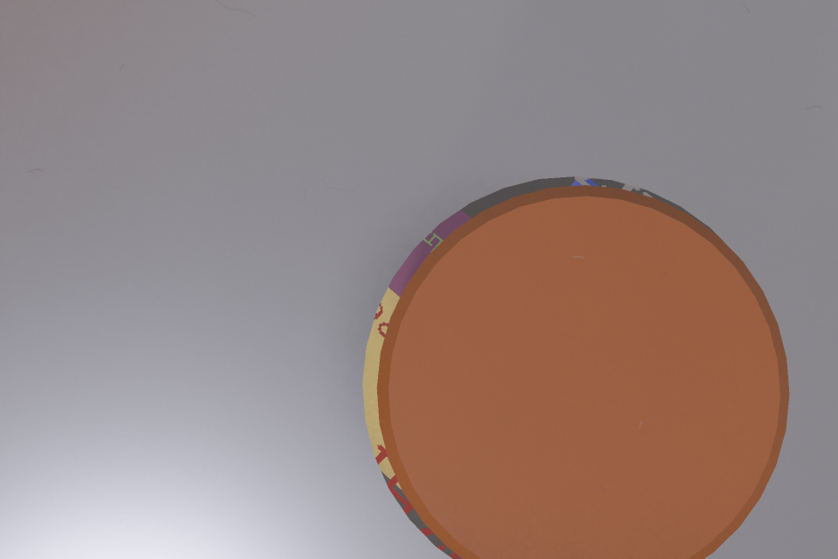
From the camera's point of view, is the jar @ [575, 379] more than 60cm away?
No
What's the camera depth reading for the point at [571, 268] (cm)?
26.9cm
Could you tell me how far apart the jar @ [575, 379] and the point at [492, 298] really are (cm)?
1.9cm
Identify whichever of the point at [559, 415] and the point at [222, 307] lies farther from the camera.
The point at [222, 307]
